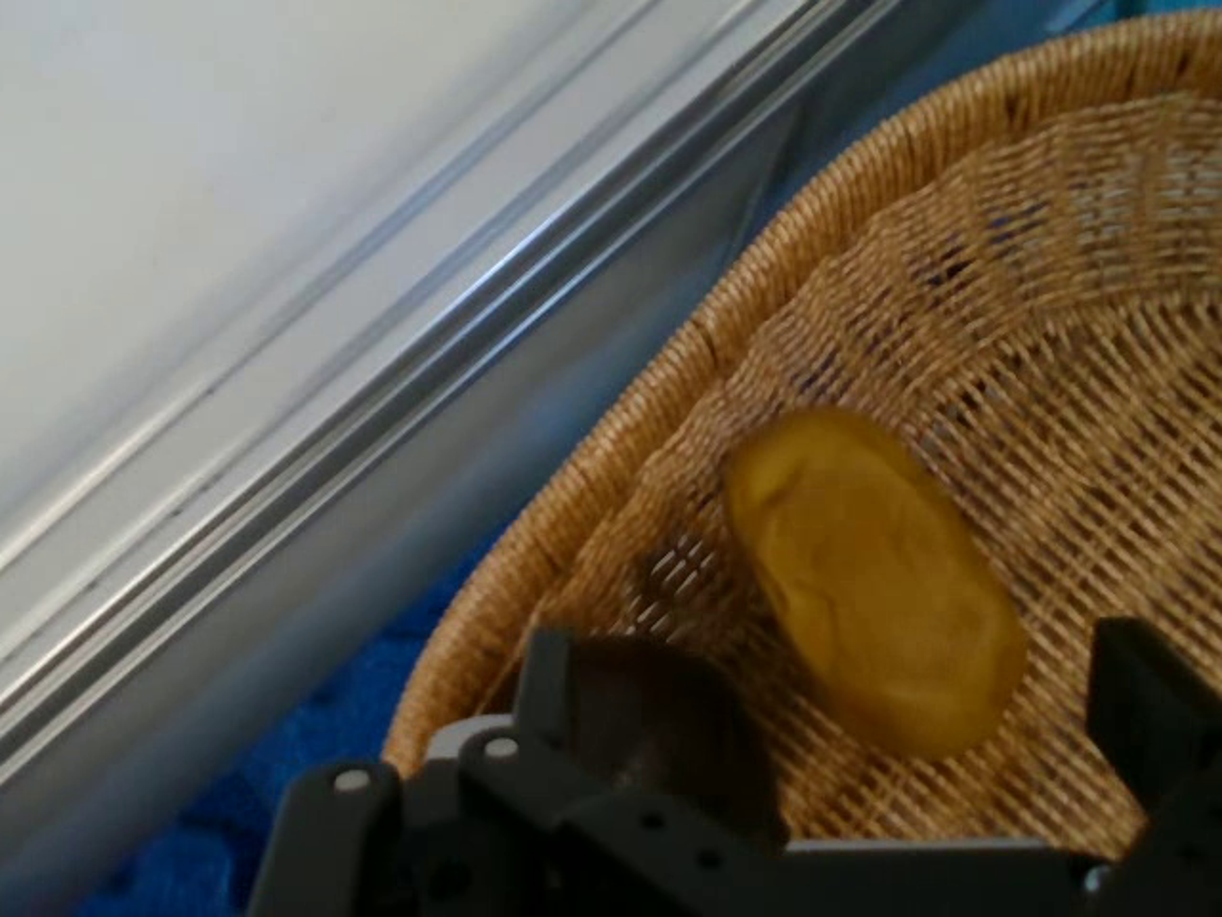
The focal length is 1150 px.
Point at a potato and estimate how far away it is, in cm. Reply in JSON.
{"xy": [869, 575], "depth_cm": 27.0}
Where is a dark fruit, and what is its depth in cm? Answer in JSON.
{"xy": [669, 717], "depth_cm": 26.2}
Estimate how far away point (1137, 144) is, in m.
0.300
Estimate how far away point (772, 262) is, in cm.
28.6
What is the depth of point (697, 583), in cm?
32.9
